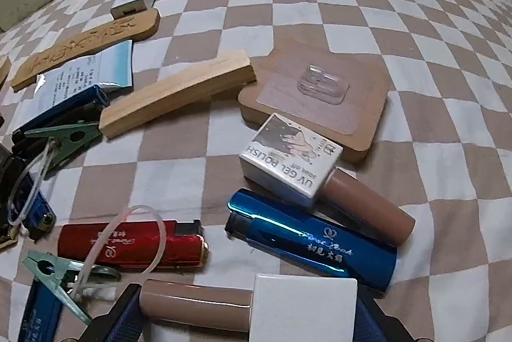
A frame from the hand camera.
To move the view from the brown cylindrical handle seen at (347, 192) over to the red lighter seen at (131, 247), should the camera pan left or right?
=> Left
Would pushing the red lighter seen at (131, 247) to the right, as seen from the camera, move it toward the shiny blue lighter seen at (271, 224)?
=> Yes
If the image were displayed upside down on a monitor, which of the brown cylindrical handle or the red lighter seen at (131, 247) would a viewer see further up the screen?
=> The red lighter
